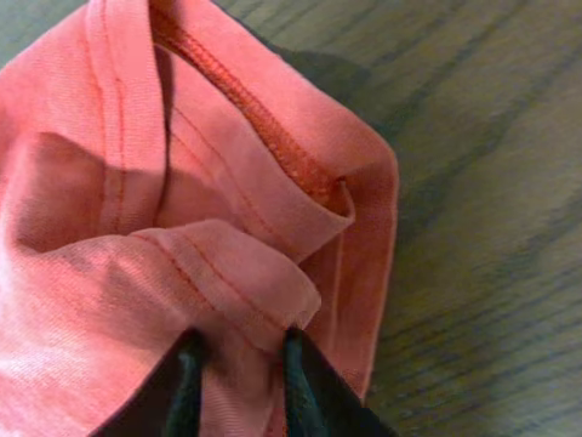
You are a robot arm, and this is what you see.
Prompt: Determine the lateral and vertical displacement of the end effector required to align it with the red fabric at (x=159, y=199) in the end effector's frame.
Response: left 2.3 centimetres, up 2.9 centimetres

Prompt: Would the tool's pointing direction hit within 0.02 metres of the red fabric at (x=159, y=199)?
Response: no

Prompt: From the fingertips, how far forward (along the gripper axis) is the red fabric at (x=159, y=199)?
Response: roughly 3.2 centimetres

